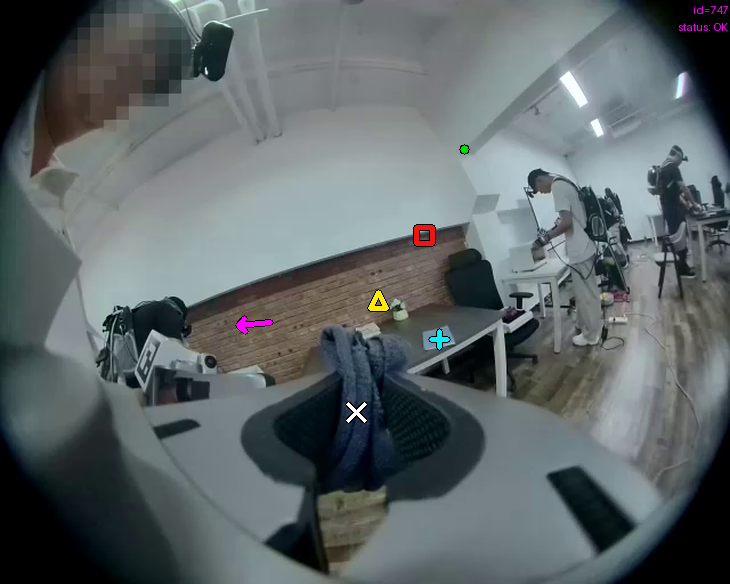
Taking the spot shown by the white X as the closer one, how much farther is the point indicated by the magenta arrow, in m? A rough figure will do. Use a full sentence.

The depth of the point indicated by the magenta arrow exceeds that of the spot shown by the white X by 1.2 m.

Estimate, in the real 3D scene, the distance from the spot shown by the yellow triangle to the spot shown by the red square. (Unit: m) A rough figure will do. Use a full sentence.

The vector from the spot shown by the yellow triangle to the spot shown by the red square has a length of 0.8 m.

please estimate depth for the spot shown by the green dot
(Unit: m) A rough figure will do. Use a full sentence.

The depth of the spot shown by the green dot is 1.3 m.

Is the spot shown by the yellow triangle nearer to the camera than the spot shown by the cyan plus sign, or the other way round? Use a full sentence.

Comparing how far the spot shown by the cyan plus sign and the spot shown by the yellow triangle are from the camera, the nearer is the spot shown by the cyan plus sign.

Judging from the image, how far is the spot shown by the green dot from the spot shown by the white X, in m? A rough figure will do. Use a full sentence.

The Euclidean distance from the spot shown by the green dot to the spot shown by the white X measures 2.2 m.

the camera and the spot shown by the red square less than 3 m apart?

yes

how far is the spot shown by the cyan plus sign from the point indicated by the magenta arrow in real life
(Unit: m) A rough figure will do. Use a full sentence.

distance from the point indicated by the magenta arrow to the spot shown by the cyan plus sign is roughly 1.5 m

